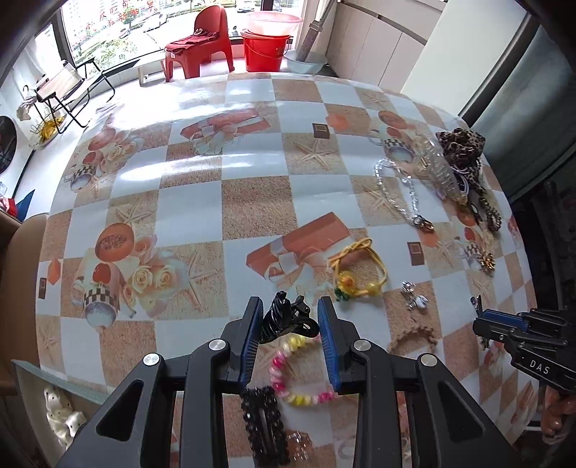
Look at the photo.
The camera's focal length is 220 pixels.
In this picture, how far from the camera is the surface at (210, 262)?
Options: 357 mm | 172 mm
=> 172 mm
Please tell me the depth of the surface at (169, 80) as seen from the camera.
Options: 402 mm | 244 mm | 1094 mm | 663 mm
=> 1094 mm
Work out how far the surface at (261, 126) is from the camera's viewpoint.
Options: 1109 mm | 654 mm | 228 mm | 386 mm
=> 228 mm
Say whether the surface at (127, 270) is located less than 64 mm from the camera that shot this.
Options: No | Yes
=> No
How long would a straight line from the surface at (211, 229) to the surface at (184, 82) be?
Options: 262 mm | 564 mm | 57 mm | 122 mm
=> 262 mm
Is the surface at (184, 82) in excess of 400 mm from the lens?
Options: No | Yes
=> No
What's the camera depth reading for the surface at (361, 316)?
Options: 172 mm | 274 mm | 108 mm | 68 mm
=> 172 mm
